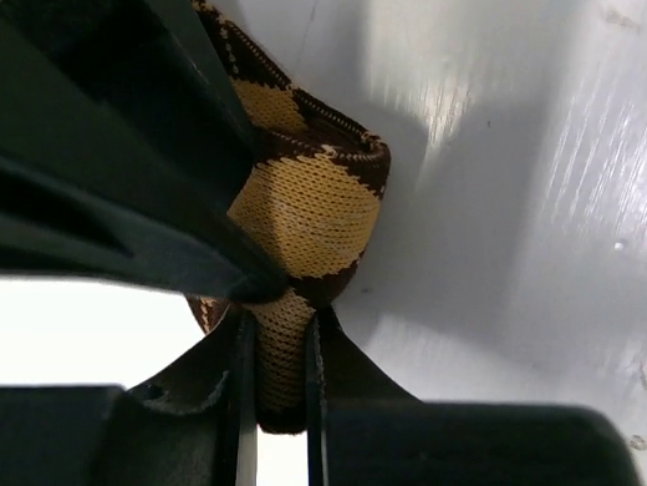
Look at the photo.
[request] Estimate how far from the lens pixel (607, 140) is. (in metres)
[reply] About 0.113 metres
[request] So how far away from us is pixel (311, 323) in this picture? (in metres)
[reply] About 0.115 metres
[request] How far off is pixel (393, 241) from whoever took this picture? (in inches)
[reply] About 5.7 inches
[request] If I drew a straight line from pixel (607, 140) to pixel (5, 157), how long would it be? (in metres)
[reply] About 0.120 metres
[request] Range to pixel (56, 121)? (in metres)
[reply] About 0.073 metres
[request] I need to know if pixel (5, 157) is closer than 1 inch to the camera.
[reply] Nope
